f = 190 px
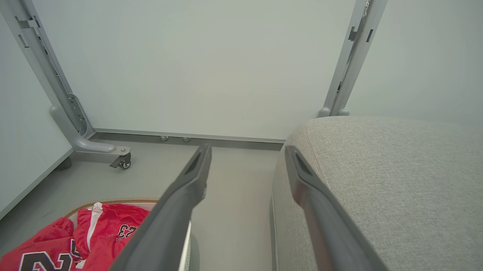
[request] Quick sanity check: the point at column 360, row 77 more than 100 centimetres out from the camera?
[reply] No.
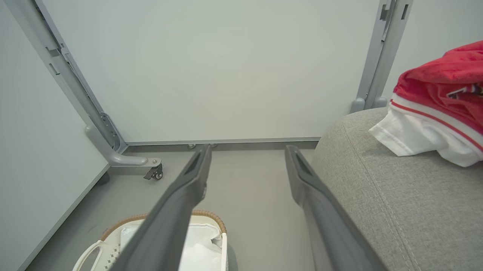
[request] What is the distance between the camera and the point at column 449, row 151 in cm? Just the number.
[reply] 20.7
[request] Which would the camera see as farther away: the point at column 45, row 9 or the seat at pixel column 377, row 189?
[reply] point at column 45, row 9
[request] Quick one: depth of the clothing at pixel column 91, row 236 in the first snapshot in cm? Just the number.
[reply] 39.1
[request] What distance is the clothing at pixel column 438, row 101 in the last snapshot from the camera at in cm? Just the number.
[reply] 20.1
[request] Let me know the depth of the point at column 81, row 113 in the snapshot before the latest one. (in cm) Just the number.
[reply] 73.2
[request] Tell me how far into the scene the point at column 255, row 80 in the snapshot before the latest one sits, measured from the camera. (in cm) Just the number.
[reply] 63.7
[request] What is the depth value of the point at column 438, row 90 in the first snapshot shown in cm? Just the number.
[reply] 61.2
